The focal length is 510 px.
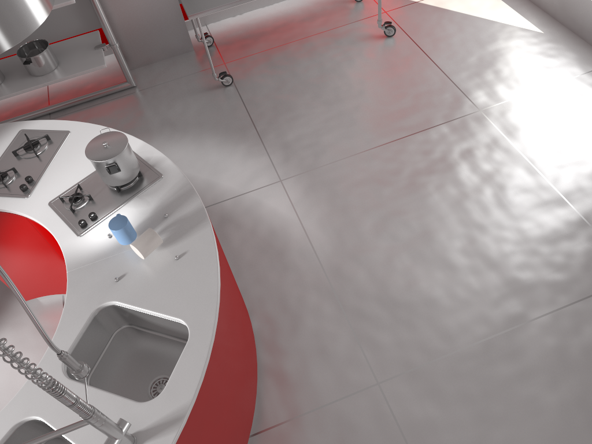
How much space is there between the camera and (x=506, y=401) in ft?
7.86

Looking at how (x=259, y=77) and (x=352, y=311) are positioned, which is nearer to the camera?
(x=352, y=311)

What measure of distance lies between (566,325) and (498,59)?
7.32 feet

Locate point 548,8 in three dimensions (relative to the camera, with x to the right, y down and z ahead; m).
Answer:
(2.06, -1.74, 4.18)

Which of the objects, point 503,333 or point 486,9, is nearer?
point 503,333

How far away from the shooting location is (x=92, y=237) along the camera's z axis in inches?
85.3

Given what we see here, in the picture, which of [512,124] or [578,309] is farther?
[512,124]

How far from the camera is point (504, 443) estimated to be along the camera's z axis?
2.29 meters

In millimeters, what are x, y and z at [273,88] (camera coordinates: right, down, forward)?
(-177, -1063, 4071)

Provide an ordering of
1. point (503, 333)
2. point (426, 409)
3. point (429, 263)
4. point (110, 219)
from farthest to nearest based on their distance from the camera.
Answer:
point (429, 263), point (503, 333), point (426, 409), point (110, 219)

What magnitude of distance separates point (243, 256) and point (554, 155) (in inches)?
81.9

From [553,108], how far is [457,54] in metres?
0.90

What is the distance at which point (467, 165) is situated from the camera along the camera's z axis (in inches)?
131

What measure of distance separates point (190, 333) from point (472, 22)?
3.70 metres

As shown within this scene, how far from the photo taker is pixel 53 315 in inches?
118

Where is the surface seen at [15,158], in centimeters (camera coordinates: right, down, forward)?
(-139, -32, 255)

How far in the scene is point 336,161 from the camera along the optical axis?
137 inches

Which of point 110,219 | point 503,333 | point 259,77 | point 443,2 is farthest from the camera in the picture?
point 443,2

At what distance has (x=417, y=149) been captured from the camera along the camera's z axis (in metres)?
3.46

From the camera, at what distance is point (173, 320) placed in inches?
74.6

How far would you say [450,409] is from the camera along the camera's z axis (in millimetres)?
2403

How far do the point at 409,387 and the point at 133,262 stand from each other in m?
1.43

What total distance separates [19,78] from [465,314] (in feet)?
11.7
